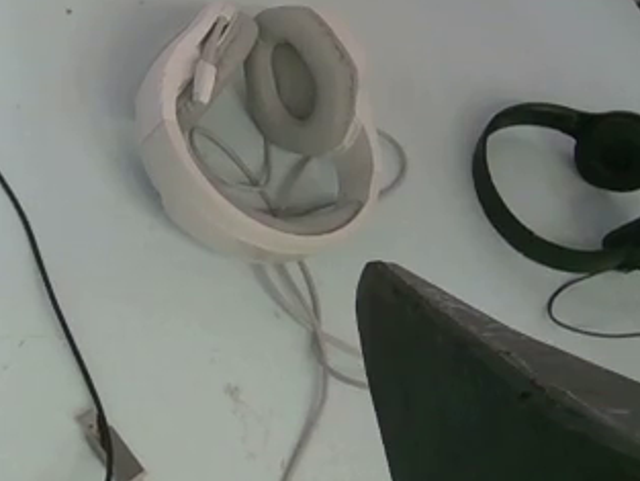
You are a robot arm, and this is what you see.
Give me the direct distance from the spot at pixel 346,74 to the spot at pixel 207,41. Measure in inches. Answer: 4.1 in.
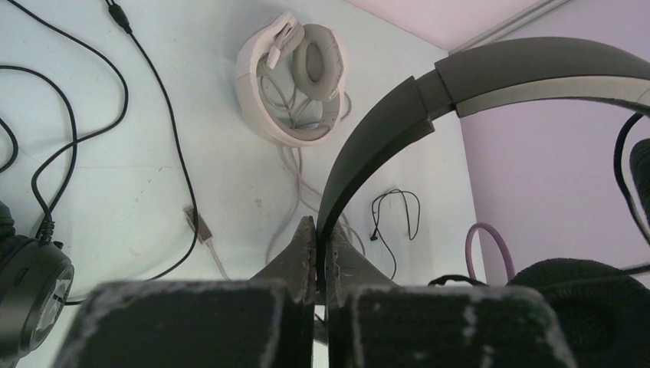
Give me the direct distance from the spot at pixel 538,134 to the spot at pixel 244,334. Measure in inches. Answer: 36.1 in.
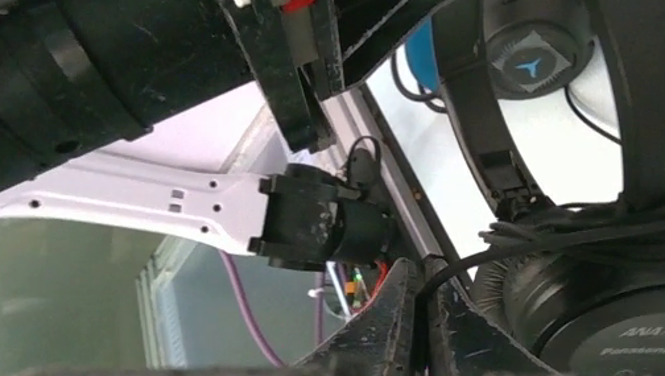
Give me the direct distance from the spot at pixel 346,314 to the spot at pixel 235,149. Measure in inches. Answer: 14.0 in.
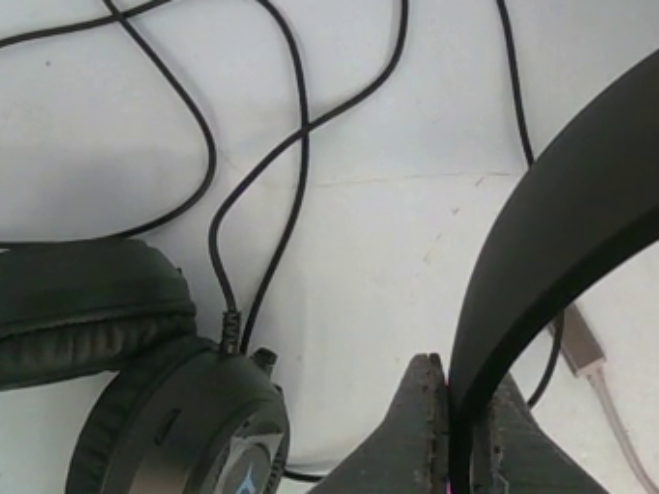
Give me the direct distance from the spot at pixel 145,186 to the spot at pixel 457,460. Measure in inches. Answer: 14.3 in.
